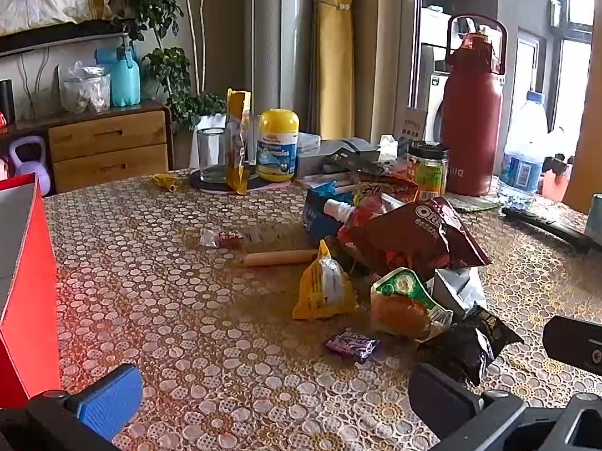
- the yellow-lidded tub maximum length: 113 mm
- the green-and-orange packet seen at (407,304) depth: 285 mm
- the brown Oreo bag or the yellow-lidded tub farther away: The yellow-lidded tub
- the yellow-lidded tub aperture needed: 60 mm
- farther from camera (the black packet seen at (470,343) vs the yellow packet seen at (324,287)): The yellow packet
